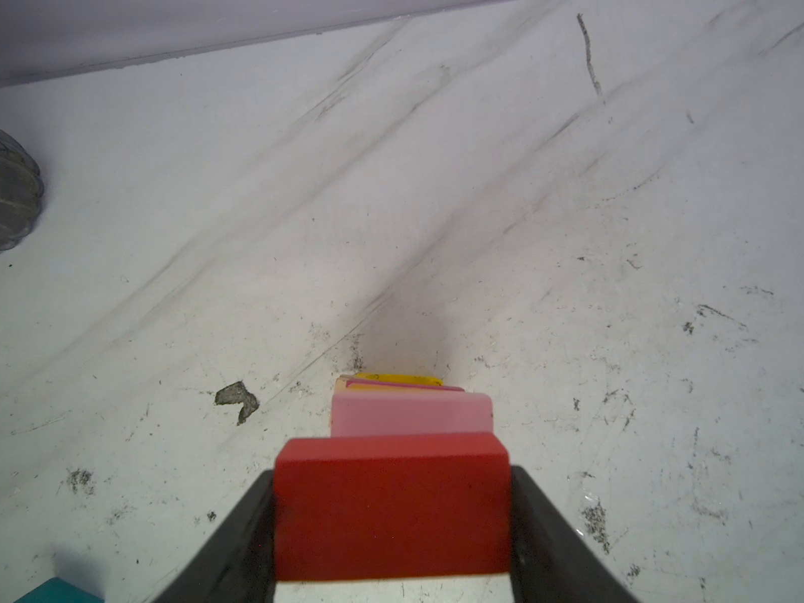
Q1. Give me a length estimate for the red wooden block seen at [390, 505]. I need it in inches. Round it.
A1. 2

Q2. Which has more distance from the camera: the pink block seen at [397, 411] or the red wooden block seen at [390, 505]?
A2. pink block

